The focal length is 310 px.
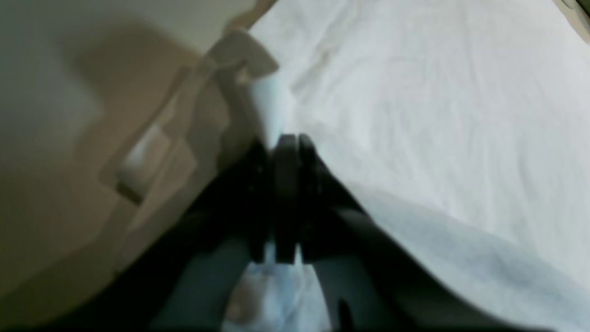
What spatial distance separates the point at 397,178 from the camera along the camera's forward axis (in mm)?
180

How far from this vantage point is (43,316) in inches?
3.63

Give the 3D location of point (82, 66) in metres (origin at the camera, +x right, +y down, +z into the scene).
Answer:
(-0.087, -0.041, 0.120)

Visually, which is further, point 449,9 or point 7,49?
point 449,9

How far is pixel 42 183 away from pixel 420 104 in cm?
20.5

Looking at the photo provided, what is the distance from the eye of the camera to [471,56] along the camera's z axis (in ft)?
0.808

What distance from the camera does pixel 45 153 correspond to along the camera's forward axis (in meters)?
0.105

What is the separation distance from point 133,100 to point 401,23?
0.614ft

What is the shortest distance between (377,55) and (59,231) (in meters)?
0.191

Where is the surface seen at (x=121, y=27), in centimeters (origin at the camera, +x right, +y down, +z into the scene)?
(-7.7, -6.1, 13.1)

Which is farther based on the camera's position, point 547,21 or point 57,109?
point 547,21

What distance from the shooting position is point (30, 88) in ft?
0.358

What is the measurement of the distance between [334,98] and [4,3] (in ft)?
0.501

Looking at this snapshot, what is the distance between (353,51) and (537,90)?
7.46 inches

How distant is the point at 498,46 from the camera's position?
268 millimetres

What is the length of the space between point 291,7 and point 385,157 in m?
0.105

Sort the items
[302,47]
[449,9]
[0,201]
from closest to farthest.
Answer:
1. [0,201]
2. [302,47]
3. [449,9]

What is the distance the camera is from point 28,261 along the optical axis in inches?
3.71

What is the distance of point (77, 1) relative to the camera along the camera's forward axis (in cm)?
12.7

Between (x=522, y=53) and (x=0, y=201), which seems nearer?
(x=0, y=201)

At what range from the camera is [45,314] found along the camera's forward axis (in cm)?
9.3

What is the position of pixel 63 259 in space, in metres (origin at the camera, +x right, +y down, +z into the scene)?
(-0.079, 0.032, 0.099)

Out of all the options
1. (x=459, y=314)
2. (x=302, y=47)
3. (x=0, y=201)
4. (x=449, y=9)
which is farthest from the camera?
(x=449, y=9)
